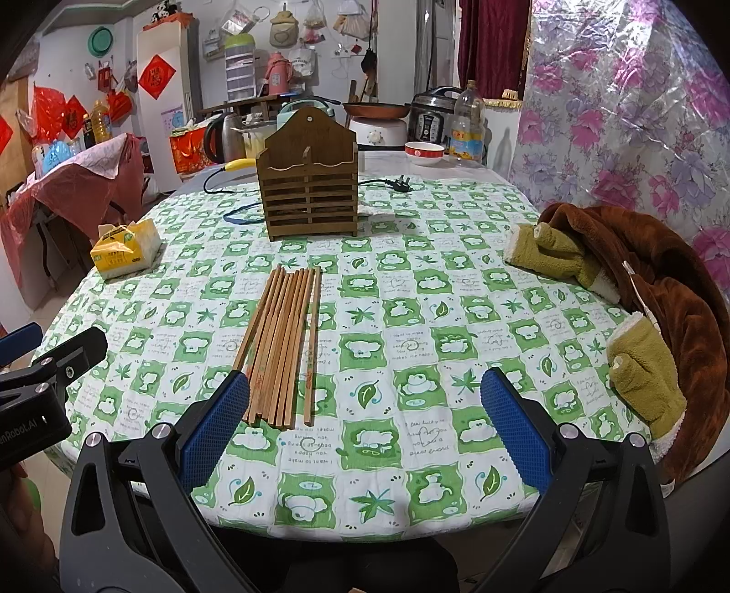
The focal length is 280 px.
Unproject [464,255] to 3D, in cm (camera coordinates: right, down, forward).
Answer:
(14.2, -5.3, 38.7)

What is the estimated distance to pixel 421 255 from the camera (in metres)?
0.388

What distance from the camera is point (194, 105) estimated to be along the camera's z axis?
1715 millimetres

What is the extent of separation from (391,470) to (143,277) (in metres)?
0.447

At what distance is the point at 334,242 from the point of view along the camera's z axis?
0.414m

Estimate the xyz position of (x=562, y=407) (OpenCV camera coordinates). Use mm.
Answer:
(187, 110, 202)

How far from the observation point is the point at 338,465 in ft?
0.594

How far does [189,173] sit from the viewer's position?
1.651 meters

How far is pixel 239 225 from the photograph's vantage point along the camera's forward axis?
461mm

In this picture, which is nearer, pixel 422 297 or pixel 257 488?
pixel 257 488

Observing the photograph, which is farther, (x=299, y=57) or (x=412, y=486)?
(x=299, y=57)

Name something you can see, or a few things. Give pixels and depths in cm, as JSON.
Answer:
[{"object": "wooden holder", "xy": [308, 192], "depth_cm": 38.1}, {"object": "table", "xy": [411, 479], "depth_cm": 17.2}]

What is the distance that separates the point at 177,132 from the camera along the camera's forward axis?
1443 millimetres

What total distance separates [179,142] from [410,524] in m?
2.297

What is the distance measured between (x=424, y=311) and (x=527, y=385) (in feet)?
0.453

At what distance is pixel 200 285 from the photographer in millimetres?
337

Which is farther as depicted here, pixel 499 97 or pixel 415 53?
pixel 415 53

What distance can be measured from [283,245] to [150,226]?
26.7 centimetres
